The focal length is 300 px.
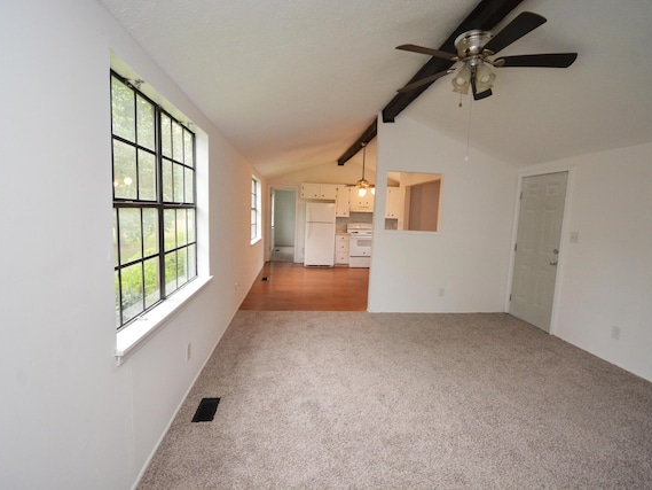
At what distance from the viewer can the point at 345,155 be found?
6754 millimetres

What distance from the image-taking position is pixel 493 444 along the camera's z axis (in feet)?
5.92

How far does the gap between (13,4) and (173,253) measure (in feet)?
5.20

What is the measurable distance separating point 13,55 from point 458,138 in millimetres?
4238

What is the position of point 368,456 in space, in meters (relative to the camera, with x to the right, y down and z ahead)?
(0.25, 1.21, 1.70)

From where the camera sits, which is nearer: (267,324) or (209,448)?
(209,448)

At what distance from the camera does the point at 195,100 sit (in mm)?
2188

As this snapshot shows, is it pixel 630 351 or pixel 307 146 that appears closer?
pixel 630 351

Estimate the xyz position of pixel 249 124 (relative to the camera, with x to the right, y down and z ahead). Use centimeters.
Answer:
(-73, -115, 286)

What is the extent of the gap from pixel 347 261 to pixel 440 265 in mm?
3801

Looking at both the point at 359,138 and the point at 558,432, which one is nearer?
the point at 558,432

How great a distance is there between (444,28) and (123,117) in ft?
6.68

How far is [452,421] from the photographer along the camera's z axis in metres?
2.00

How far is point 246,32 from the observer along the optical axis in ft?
4.95

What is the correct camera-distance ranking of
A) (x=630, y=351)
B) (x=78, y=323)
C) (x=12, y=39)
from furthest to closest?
(x=630, y=351) > (x=78, y=323) > (x=12, y=39)

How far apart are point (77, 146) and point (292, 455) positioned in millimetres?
1808

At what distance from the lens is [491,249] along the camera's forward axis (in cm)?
426

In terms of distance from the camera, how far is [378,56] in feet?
7.12

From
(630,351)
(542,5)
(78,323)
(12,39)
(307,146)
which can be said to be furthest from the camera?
(307,146)

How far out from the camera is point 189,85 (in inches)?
76.3

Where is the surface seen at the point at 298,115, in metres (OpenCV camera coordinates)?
(-0.27, -1.30, 2.99)

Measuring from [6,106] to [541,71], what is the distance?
3026 mm

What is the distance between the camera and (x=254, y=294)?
496cm
